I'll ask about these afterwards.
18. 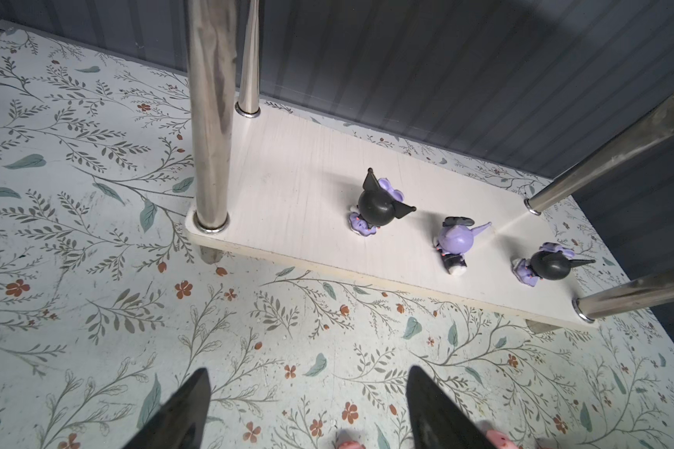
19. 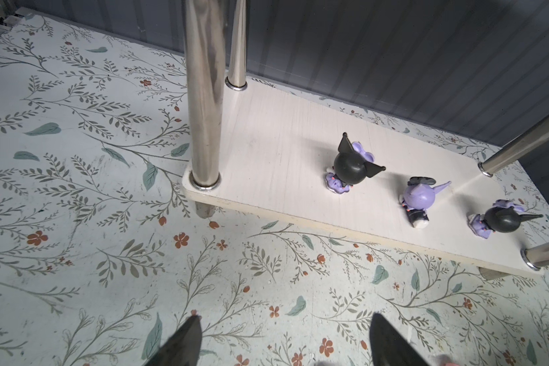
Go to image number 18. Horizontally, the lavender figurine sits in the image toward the right.
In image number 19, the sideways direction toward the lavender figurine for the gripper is right.
